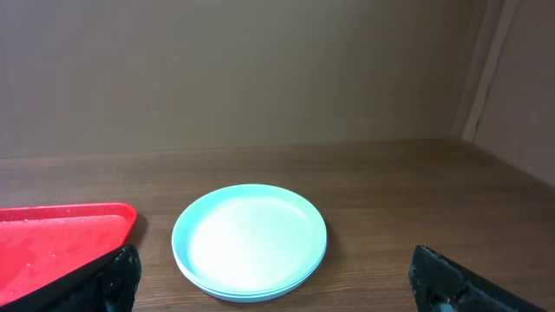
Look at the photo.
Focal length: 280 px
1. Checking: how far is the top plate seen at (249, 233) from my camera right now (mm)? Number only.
358
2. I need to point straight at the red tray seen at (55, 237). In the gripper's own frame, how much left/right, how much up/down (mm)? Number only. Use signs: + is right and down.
[-289, 177]
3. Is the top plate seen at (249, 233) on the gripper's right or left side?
left
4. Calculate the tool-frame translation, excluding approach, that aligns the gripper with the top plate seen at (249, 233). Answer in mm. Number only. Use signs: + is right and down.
[-34, 169]
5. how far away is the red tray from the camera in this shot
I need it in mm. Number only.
364
